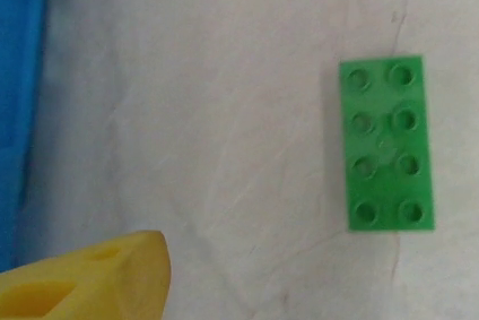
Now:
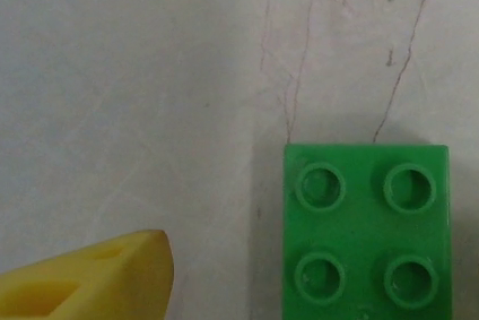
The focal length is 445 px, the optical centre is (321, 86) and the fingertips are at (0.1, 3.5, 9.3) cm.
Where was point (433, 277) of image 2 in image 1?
[416, 115]
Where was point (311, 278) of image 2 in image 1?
[356, 125]
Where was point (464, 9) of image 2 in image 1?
out of view
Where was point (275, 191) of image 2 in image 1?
[333, 93]
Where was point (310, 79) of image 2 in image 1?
[349, 33]
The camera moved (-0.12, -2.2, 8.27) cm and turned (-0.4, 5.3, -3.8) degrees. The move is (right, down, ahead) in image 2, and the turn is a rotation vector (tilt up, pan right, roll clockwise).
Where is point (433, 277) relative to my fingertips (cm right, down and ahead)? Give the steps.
Same point in image 1: (416, 115)
Lens distortion: small
Corrected for the turn = (416, 115) rotated by (0.4, -5.3, 3.8) degrees = (372, 116)
Disparity in y = 116 - 277 = -161 px
Pixels from centre = 116 - 86 = 30 px
Depth = (focal length * move down - pixels from centre * move ahead) / disparity = (445 * (-2.2) - 30 * 8.27) / (-161) = (-979 - 248.1) / (-161) = -1227.1 / (-161) = 7.6 cm
Right of the camera = (x - centre x) * depth / focal length = (433 - 321) * 7.6 / 445 = 1.9 cm
Down from the camera = (y - centre y) * depth / focal length = (277 - 86) * 7.6 / 445 = 3.3 cm
Offset = (right, down, depth) - fingertips = (1.9, 3.3, 7.6) - (0.1, 3.5, 9.3) = (1.8, -0.2, -1.7) cm
Would the fingertips close on that exact spot? yes
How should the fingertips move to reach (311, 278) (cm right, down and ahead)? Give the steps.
Same point in image 1: (356, 125)
Lens distortion: small
Corrected for the turn = (356, 125) rotated by (0.4, -5.3, 3.8) degrees = (312, 123)
Disparity in y = 123 - 278 = -155 px
Pixels from centre = 123 - 86 = 37 px
Depth = (focal length * move down - pixels from centre * move ahead) / disparity = (445 * (-2.2) - 37 * 8.27) / (-155) = (-979 - 305.99) / (-155) = -1284.99 / (-155) = 8.3 cm
Right of the camera = (x - centre x) * depth / focal length = (311 - 321) * 8.3 / 445 = -0.2 cm
Down from the camera = (y - centre y) * depth / focal length = (278 - 86) * 8.3 / 445 = 3.6 cm
Offset = (right, down, depth) - fingertips = (-0.2, 3.6, 8.3) - (0.1, 3.5, 9.3) = (-0.3, 0.1, -1.0) cm
Would the fingertips close on that exact spot? yes
